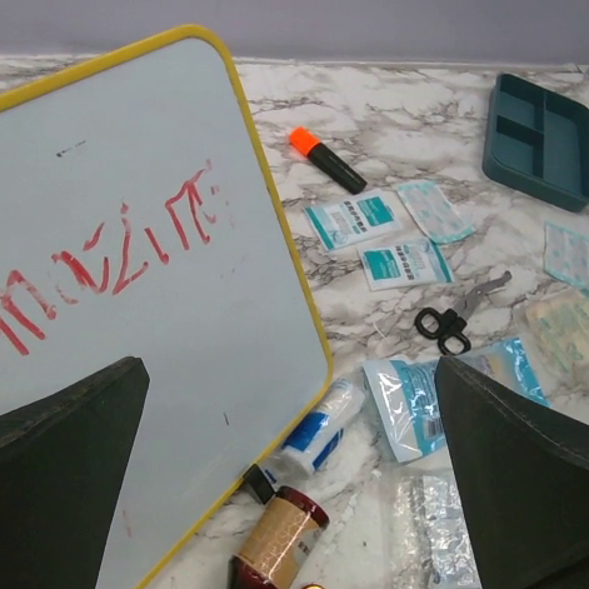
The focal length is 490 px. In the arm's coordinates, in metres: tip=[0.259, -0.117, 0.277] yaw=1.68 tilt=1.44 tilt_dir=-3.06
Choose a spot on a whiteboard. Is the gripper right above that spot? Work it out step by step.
Whiteboard: at (99, 221)
Going straight down, the gripper lands at: (223, 515)
Error right in the image: about -0.087 m
Error up in the image: about 0.099 m
Image right, in the arm's axes = (cos(yaw), sin(yaw)) = (cos(1.68), sin(1.68)) = (-0.109, 0.994)
Image up, in the arm's axes = (-sin(yaw), cos(yaw)) = (-0.994, -0.109)
Move = error right * image right + error up * image up = -0.087 * (-0.109, 0.994) + 0.099 * (-0.994, -0.109) = (-0.089, -0.097) m
Target = tip + move = (0.259, -0.117) + (-0.089, -0.097) = (0.170, -0.214) m
Length of the move = sqrt((-0.089)^2 + (-0.097)^2) = 0.132 m
Lined up (within 0.02 m)? 0.132 >= 0.02, so no
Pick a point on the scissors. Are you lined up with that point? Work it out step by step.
Scissors: at (449, 324)
Going straight down, the gripper lands at: (223, 515)
Error right in the image: about 0.207 m
Error up in the image: about 0.187 m
Image right, in the arm's axes = (cos(yaw), sin(yaw)) = (cos(1.68), sin(1.68)) = (-0.109, 0.994)
Image up, in the arm's axes = (-sin(yaw), cos(yaw)) = (-0.994, -0.109)
Move = error right * image right + error up * image up = 0.207 * (-0.109, 0.994) + 0.187 * (-0.994, -0.109) = (-0.208, 0.185) m
Target = tip + move = (0.259, -0.117) + (-0.208, 0.185) = (0.051, 0.068) m
Length of the move = sqrt((-0.208)^2 + 0.185^2) = 0.278 m
Lined up (within 0.02 m)? 0.278 >= 0.02, so no
